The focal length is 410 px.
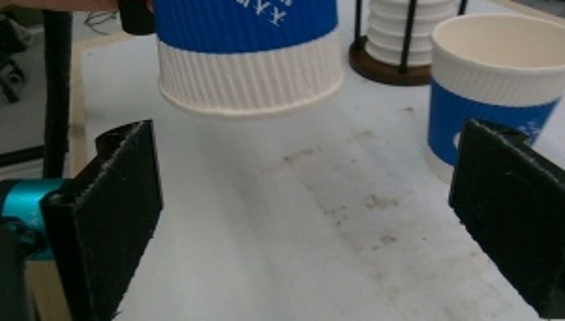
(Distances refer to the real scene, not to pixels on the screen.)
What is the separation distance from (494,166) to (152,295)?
18.8 cm

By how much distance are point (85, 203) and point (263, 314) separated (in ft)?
0.510

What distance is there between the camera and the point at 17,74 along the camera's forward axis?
1906 mm

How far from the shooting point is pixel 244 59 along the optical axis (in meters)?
0.128

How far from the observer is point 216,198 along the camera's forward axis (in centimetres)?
27.5

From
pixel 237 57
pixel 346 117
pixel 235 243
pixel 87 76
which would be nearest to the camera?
pixel 237 57

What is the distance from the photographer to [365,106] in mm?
355

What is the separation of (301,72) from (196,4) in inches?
1.52

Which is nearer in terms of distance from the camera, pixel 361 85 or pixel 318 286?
pixel 318 286

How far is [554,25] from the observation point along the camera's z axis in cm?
23.9

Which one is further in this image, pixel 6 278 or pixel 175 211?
pixel 175 211

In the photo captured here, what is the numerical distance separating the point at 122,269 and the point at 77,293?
0.044ft

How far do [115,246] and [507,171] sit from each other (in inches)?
3.31

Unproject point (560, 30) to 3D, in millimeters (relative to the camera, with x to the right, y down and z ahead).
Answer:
(158, -74, 236)

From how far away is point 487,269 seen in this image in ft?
0.722

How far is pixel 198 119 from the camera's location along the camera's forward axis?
1.161 ft

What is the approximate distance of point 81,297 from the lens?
72mm

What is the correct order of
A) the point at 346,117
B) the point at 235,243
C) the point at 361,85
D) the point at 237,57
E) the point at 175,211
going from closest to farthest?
the point at 237,57 < the point at 235,243 < the point at 175,211 < the point at 346,117 < the point at 361,85

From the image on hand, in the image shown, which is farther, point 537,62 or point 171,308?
point 537,62

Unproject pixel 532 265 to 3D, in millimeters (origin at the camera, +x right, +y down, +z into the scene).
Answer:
(49, 21, 81)

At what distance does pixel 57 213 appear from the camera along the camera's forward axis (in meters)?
0.068

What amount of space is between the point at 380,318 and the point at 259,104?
131 mm

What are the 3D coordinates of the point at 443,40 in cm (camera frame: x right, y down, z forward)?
(9.8, -7.3, 25.1)
